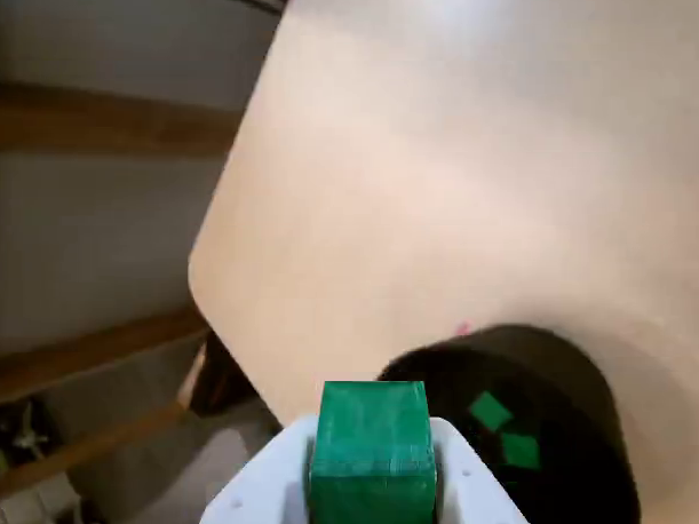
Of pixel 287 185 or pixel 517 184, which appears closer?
pixel 517 184

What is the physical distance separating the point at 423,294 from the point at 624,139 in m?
0.146

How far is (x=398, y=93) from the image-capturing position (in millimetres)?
294

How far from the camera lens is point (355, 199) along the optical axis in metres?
0.322

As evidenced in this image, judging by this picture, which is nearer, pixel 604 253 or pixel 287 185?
pixel 604 253

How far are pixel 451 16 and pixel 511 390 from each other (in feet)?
0.806

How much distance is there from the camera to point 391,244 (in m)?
0.309

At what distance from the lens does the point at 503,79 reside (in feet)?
0.844

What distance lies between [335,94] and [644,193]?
0.216 m

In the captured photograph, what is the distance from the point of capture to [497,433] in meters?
0.271

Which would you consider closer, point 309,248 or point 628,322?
point 628,322

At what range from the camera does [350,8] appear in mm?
307

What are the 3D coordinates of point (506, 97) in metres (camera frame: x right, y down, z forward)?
(0.095, -0.099, 0.258)

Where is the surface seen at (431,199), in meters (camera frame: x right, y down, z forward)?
(0.058, -0.044, 0.288)

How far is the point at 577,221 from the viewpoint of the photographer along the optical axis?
0.243 meters

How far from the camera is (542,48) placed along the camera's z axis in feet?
0.804

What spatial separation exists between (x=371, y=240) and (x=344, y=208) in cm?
3.6

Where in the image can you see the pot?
(558, 365)
